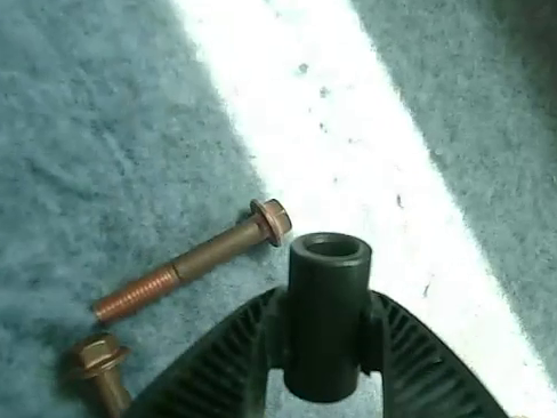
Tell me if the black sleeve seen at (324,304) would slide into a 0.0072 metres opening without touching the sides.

no

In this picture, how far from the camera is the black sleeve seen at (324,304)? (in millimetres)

about 112 millimetres

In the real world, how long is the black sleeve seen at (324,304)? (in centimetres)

about 4.0 centimetres

